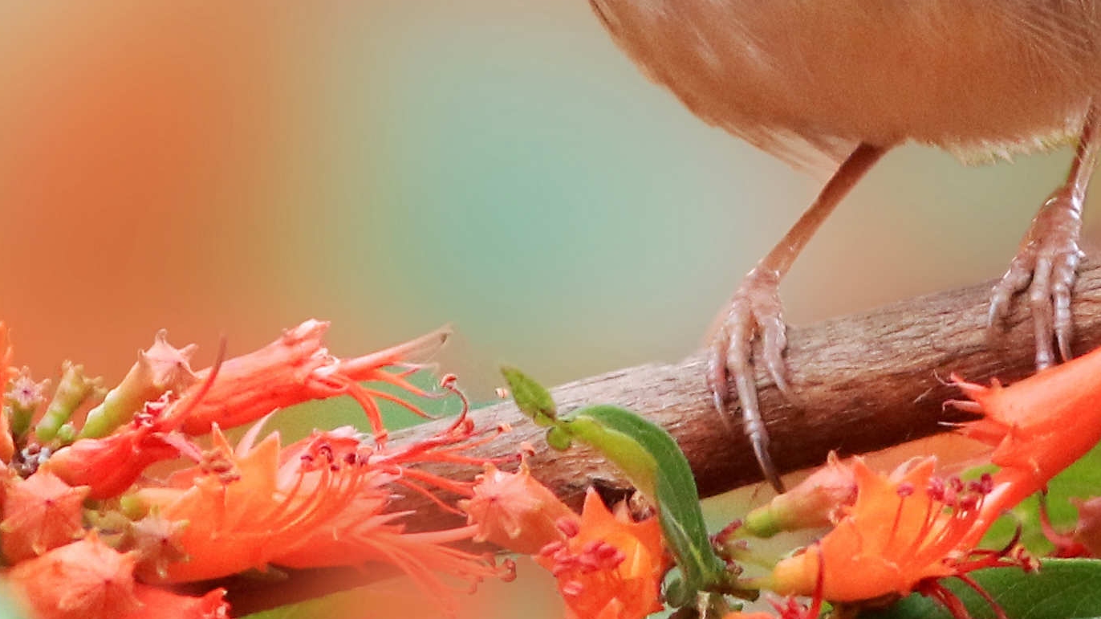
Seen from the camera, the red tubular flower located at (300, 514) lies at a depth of 21.0 centimeters.
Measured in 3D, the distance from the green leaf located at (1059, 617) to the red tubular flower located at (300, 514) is 4.3 centimeters.
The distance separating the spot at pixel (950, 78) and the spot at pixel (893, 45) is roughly 0.8 centimeters.
